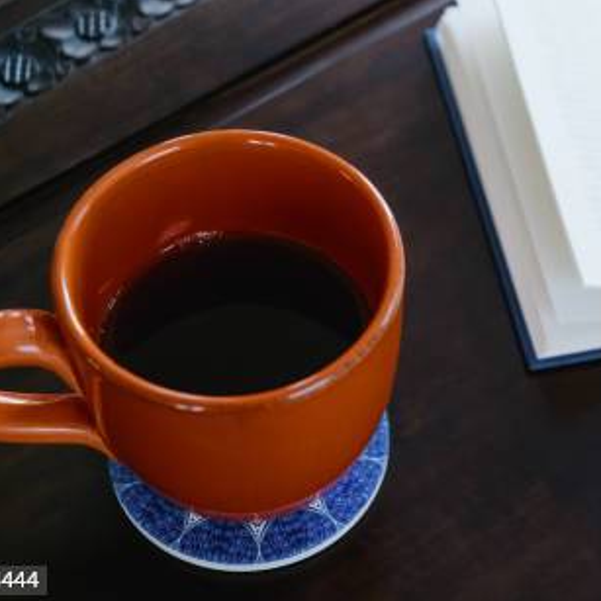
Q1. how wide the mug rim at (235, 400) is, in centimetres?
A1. Somewhere near 10.2 centimetres.

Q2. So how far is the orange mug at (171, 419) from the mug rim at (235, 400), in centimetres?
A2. It comes to 2.1 centimetres.

